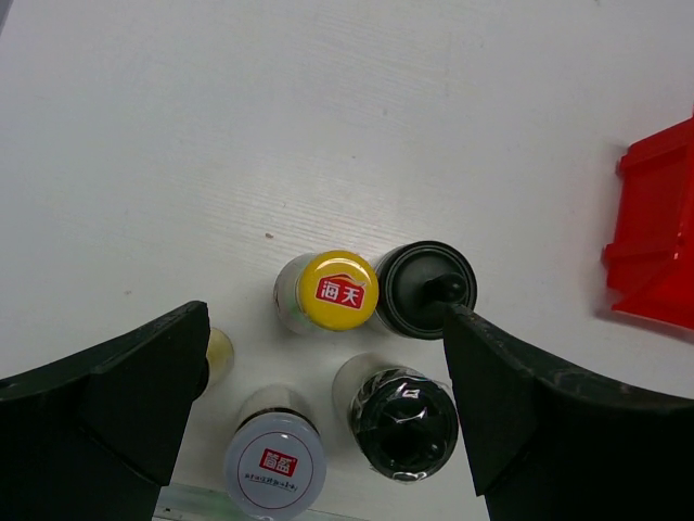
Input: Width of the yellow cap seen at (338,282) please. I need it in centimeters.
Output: 3.2
